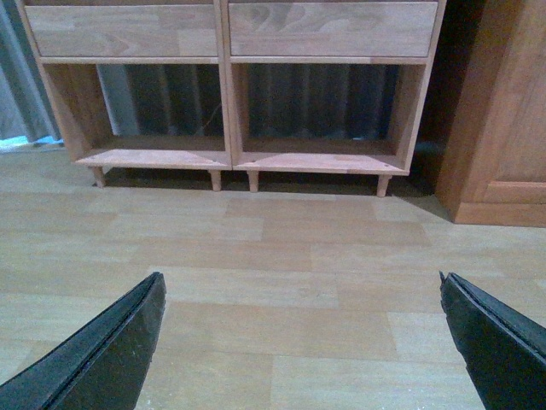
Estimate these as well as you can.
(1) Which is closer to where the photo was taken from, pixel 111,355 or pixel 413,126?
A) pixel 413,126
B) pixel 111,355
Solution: B
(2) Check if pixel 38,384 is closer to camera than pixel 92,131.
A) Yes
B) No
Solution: A
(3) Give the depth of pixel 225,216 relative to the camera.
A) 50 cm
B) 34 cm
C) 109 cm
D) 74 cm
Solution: C
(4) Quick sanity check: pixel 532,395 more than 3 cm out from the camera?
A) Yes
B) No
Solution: A
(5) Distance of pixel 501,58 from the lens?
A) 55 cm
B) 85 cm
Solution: B
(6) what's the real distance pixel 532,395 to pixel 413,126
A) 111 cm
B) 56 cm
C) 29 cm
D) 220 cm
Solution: A
